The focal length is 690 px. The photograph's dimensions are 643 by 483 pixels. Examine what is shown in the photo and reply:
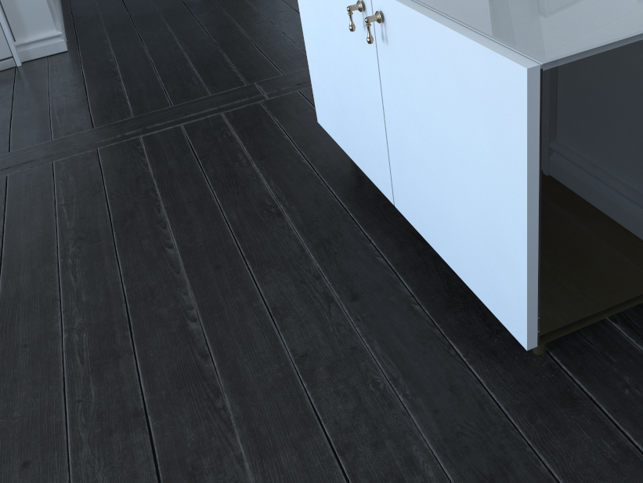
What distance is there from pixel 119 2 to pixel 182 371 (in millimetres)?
3522

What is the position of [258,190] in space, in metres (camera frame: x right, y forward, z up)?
(-0.21, 2.28, 0.17)

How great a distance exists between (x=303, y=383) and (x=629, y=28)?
24.6 feet

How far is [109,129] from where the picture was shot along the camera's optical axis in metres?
2.83

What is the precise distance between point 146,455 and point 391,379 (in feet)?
1.78

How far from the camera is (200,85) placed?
3.09m

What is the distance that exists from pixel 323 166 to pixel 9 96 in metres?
1.88

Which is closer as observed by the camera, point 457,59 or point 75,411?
point 457,59

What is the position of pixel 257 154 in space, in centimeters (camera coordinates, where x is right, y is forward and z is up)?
(-23, 248, 31)

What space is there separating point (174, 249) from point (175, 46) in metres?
1.85

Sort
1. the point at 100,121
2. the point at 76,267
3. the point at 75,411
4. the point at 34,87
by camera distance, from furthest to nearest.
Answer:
the point at 34,87 → the point at 100,121 → the point at 76,267 → the point at 75,411

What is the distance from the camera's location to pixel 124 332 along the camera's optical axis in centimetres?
182

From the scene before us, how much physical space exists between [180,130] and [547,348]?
171 cm

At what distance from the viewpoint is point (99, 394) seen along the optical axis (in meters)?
1.66

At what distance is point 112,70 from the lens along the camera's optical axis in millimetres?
3415

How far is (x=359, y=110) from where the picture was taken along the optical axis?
6.21ft

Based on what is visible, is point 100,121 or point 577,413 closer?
point 577,413

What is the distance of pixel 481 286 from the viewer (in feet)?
4.99

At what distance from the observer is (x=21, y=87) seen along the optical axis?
340 centimetres

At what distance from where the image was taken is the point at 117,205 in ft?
7.66

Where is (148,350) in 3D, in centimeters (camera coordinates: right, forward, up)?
(-43, 175, -27)

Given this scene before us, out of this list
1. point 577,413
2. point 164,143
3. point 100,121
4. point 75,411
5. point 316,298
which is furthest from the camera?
point 100,121
